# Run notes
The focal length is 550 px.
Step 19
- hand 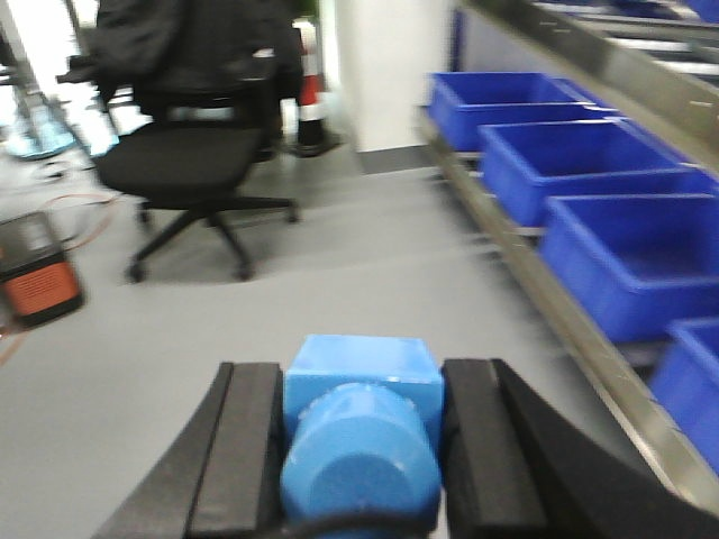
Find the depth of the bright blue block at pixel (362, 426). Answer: Its depth is about 0.3 ft.
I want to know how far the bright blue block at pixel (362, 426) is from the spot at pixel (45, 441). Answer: Estimated: 5.3 ft.
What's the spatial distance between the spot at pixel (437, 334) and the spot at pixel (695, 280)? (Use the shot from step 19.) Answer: Just about 2.5 ft.
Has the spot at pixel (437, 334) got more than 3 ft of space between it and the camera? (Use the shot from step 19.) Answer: yes
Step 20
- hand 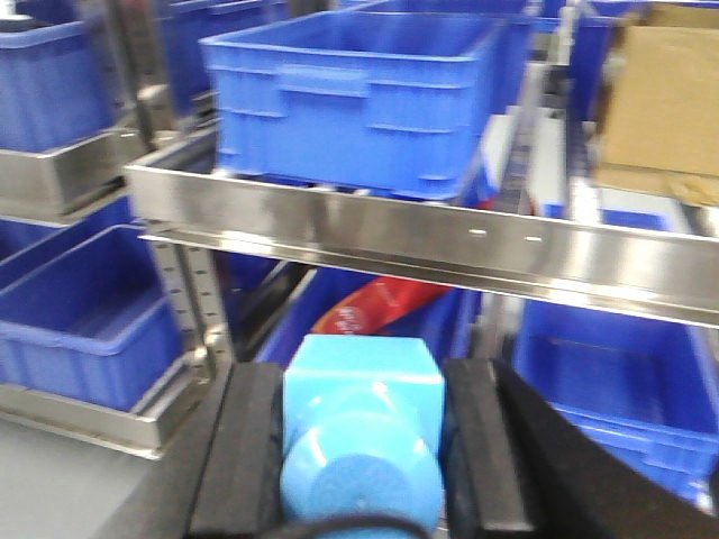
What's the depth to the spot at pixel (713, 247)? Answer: That's 1.8 ft.
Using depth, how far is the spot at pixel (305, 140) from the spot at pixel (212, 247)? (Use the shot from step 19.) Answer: Estimated: 2.8 ft.
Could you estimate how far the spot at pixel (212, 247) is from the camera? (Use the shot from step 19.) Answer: Estimated at 6.8 ft.
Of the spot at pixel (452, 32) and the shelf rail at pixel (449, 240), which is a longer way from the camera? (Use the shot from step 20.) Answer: That's the spot at pixel (452, 32).
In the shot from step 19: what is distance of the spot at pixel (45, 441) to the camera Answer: The spot at pixel (45, 441) sits about 4.7 ft away.
